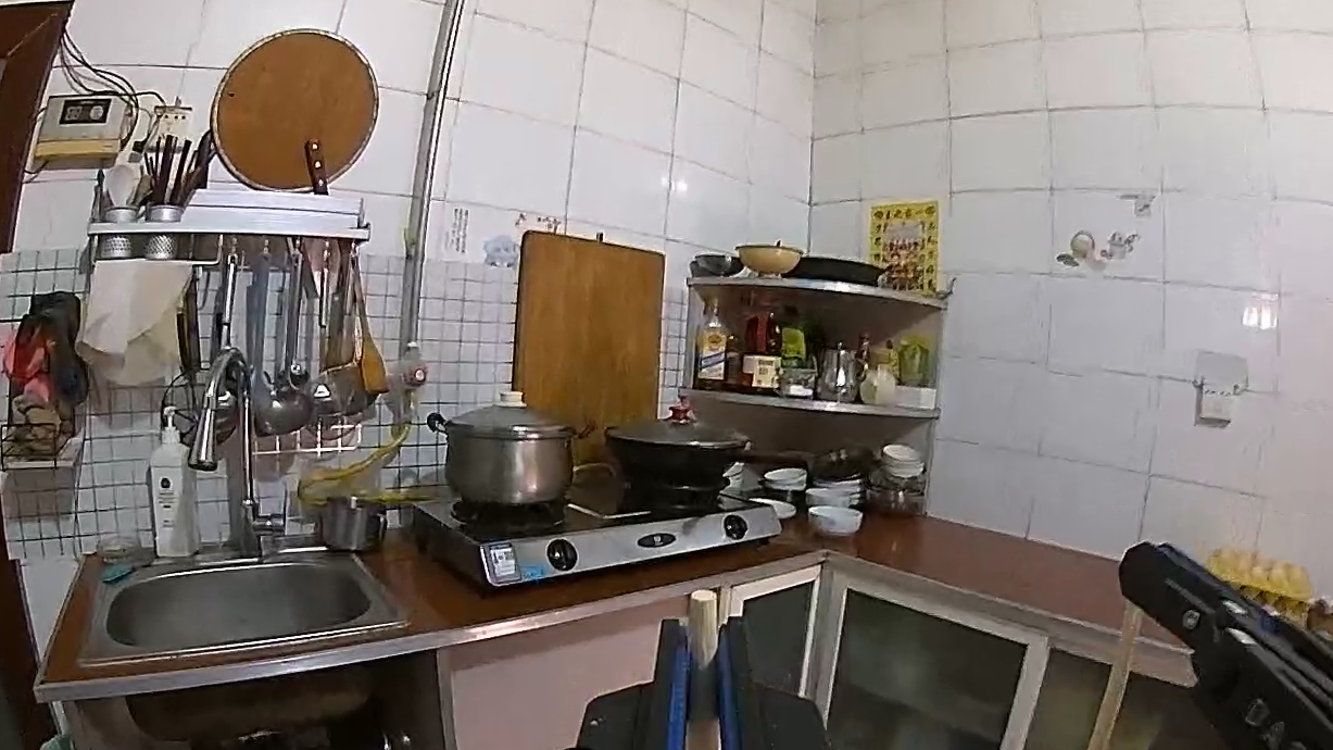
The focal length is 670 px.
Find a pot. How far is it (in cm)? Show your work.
Pixel: (511, 452)
Endpoints: (444, 471), (575, 434)
Span in the image = sqrt((575 - 444)^2 + (471 - 434)^2) = 136 px
Real span: about 25.3 cm
Distance from the camera = focal length * real span / span in the image = 670 * 25.3 / 136 = 124.6 cm
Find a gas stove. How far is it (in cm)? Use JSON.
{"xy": [606, 525], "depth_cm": 121.2}
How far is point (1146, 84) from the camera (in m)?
1.289
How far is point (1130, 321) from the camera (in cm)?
144.9
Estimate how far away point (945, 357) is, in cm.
186.0
